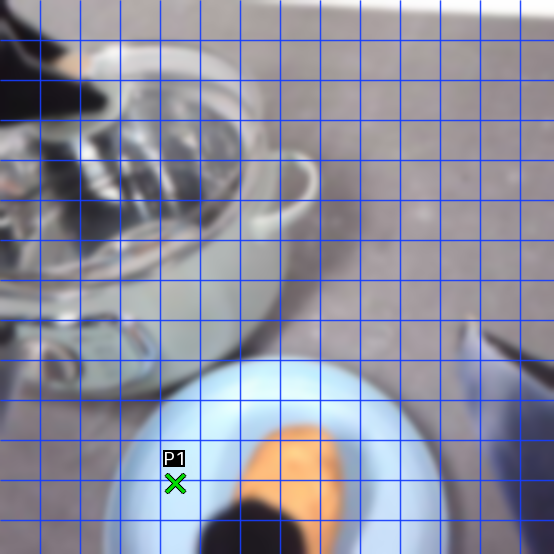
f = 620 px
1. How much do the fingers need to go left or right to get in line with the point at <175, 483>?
left: 4.2cm
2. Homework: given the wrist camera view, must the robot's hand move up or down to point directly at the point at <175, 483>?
down
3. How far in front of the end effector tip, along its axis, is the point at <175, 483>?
20.3cm
